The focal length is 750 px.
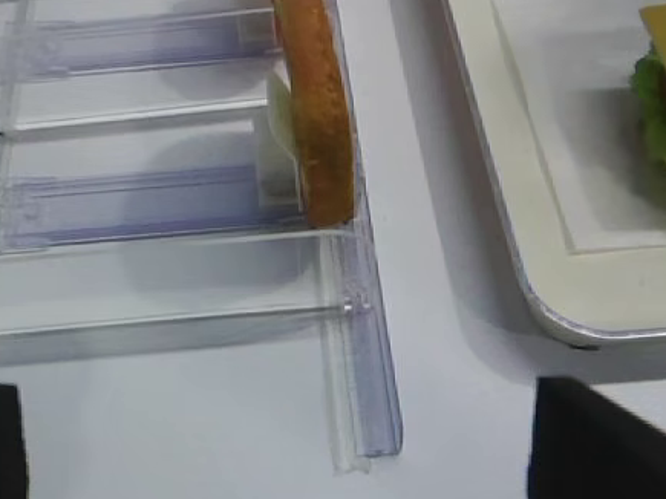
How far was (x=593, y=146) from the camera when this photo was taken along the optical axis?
1.205ft

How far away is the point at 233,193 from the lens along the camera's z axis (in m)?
0.357

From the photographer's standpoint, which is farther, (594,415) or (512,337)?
(512,337)

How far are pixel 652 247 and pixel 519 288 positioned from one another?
0.197ft

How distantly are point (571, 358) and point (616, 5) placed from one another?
21.2 centimetres

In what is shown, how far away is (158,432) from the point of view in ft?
0.969

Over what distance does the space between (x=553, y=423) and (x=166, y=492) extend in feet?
0.697

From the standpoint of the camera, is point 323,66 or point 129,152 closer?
point 323,66

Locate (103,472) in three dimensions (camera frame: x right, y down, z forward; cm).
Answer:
(-9.0, 8.7, 28.7)

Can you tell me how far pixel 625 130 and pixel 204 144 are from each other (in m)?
0.203

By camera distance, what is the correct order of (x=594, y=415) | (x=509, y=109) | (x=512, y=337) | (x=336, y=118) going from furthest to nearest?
1. (x=509, y=109)
2. (x=512, y=337)
3. (x=336, y=118)
4. (x=594, y=415)

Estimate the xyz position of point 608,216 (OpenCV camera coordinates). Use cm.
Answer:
(12.1, -1.4, 34.5)

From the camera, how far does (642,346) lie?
31.5cm

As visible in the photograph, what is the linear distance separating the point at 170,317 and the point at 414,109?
0.533 feet

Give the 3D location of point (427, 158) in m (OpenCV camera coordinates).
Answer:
(0.046, -0.044, 0.368)

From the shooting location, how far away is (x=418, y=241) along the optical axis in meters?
0.343

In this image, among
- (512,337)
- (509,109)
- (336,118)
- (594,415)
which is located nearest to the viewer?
(594,415)

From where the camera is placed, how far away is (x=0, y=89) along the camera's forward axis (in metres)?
0.398

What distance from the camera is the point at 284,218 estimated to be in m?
0.348

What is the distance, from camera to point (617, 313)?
31.4 centimetres

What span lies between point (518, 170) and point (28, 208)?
0.231 meters

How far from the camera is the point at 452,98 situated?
388 millimetres

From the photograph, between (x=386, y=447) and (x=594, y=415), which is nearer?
(x=594, y=415)
